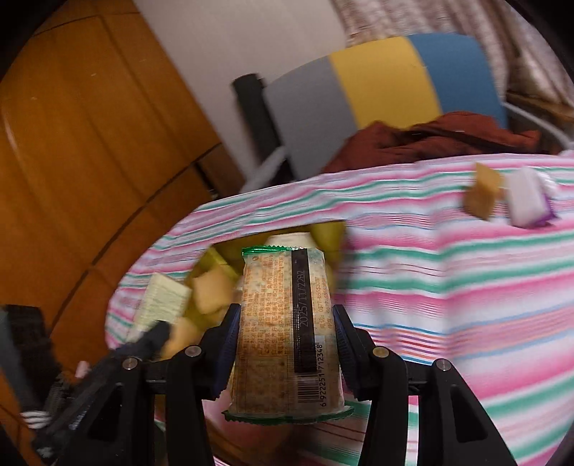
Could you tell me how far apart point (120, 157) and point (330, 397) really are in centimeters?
107.4 cm
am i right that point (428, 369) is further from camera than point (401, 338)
no
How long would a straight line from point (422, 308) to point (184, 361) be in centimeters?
20.0 cm
